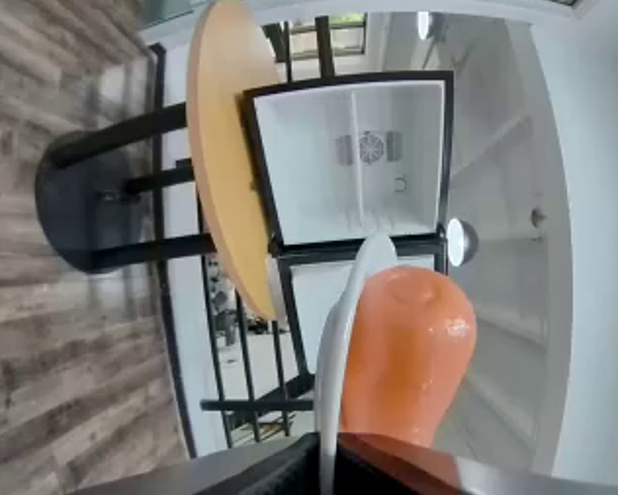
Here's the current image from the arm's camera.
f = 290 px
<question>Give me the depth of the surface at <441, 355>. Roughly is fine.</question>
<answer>approx. 10 centimetres</answer>
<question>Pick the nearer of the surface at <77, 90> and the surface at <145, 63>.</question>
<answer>the surface at <77, 90></answer>
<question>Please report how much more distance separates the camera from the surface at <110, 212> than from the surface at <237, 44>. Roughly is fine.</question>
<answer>approx. 46 centimetres</answer>
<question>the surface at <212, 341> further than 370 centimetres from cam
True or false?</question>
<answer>false</answer>
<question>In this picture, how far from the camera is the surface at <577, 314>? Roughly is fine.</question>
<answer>approx. 118 centimetres</answer>
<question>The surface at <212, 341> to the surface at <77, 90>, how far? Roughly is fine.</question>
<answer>approx. 134 centimetres</answer>
